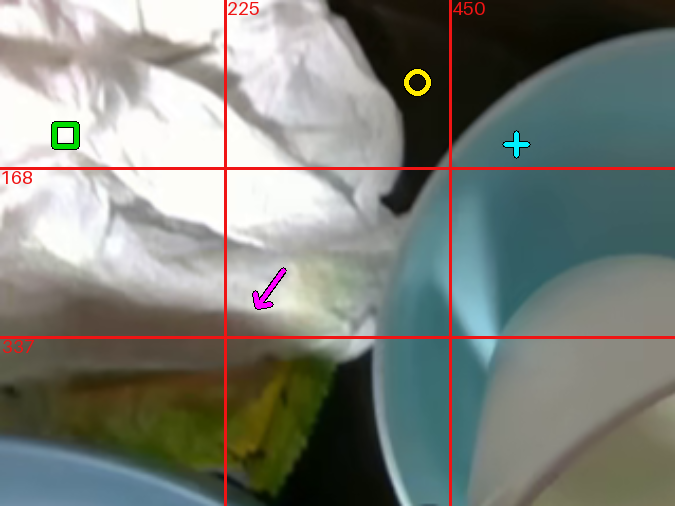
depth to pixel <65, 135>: 14.0 centimetres
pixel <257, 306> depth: 15.1 centimetres
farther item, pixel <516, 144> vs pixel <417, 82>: pixel <417, 82>
